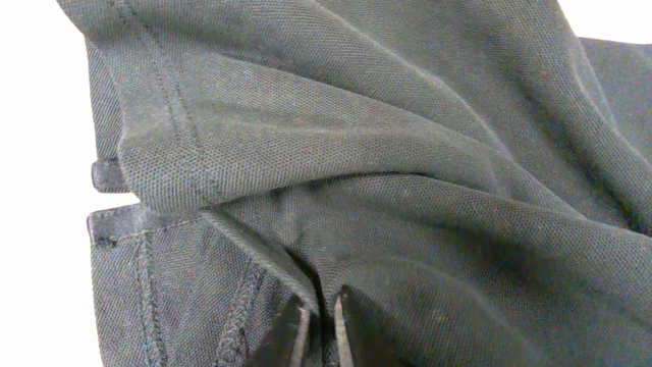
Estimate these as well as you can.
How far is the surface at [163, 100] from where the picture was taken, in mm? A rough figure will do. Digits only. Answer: 115
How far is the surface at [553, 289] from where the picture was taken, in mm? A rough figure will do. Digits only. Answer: 116
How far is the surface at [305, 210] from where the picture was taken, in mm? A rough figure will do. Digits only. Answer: 117
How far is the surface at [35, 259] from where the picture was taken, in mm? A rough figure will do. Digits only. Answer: 107
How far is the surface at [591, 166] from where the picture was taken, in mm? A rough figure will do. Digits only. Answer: 135
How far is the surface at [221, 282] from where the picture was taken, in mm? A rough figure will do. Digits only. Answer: 114
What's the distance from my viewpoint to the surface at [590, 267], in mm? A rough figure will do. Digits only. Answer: 109
